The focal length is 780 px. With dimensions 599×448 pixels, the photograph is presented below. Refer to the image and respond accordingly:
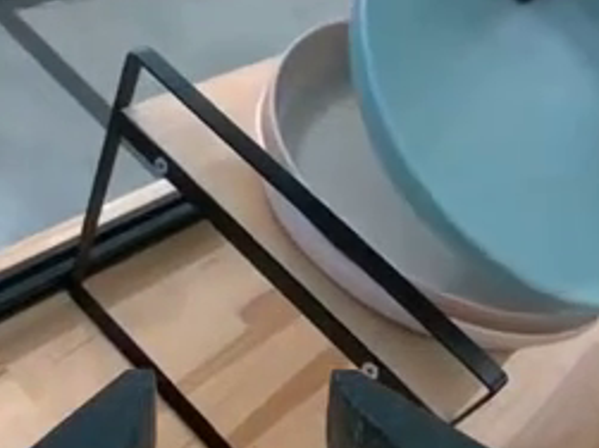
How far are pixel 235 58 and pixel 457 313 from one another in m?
2.173

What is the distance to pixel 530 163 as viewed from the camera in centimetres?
35.4

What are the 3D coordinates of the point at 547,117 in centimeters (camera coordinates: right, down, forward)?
(11.1, -4.8, 37.7)

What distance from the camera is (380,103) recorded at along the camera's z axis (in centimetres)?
28.9

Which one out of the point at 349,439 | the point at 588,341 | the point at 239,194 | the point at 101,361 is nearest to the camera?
the point at 349,439

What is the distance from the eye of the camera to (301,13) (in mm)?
2773

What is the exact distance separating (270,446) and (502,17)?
253 millimetres

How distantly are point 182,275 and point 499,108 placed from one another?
22.8cm

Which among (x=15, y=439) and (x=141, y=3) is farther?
(x=141, y=3)

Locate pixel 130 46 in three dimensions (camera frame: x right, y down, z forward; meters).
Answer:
(-0.499, -0.517, 2.236)

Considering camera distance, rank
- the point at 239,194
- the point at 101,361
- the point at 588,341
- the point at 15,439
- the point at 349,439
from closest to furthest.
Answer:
the point at 349,439 → the point at 239,194 → the point at 15,439 → the point at 101,361 → the point at 588,341

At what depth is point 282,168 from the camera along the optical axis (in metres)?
0.314

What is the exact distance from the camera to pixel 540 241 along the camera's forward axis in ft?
1.039

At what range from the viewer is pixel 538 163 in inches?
14.05

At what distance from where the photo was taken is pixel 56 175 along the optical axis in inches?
68.62

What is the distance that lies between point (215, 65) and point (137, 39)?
0.246 m

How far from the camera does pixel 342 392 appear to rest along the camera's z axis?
0.101m

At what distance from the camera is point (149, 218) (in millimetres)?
502

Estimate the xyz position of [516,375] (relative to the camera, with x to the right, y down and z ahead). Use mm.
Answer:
(148, 106, 561)

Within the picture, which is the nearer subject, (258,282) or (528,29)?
(528,29)

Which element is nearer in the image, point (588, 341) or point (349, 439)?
point (349, 439)

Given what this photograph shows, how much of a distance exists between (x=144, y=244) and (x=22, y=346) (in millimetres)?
114

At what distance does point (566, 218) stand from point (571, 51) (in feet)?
0.329
